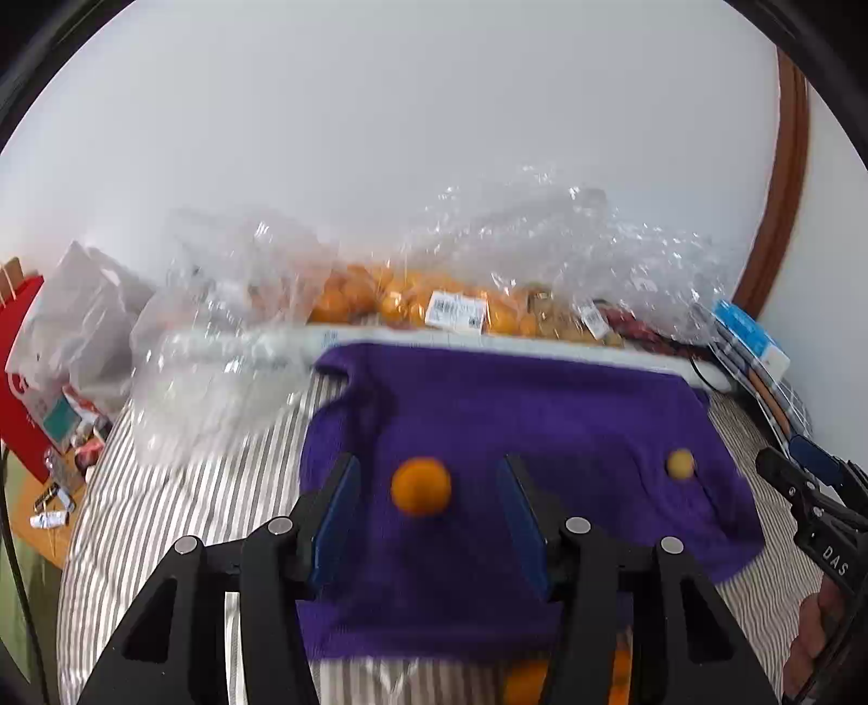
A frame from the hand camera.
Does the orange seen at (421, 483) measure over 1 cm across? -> Yes.
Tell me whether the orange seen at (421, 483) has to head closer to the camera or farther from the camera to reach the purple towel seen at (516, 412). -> Farther.
